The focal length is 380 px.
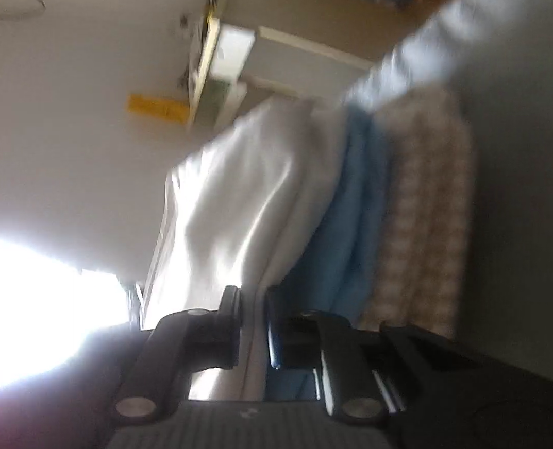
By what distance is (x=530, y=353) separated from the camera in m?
0.10

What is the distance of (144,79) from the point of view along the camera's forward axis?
1.62m

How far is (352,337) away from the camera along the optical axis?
0.09m

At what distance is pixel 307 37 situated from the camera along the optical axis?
0.97 meters

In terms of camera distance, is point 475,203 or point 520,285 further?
point 475,203

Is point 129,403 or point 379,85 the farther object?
point 379,85

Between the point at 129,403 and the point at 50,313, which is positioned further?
the point at 50,313

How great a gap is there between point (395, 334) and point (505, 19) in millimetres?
149

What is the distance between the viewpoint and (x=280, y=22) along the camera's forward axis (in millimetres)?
944

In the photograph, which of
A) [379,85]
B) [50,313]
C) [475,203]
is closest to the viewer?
[475,203]

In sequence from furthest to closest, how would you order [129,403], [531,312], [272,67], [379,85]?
1. [272,67]
2. [379,85]
3. [531,312]
4. [129,403]

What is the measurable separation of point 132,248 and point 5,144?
2.633 ft

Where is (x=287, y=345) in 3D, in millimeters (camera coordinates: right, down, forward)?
(3, 29, 91)

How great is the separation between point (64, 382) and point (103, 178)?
5.499 feet

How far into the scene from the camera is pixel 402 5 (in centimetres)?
115.2

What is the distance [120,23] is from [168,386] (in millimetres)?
1890

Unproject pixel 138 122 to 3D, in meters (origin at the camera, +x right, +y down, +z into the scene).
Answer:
(-0.618, -0.459, 1.617)

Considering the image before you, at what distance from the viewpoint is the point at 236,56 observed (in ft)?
3.35

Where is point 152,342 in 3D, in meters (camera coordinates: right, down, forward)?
(-0.027, 0.027, 0.081)

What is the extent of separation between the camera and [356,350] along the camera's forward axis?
8.0cm

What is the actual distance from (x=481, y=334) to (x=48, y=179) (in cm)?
176.4

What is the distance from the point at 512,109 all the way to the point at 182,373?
0.495 ft

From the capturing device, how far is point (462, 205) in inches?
5.42
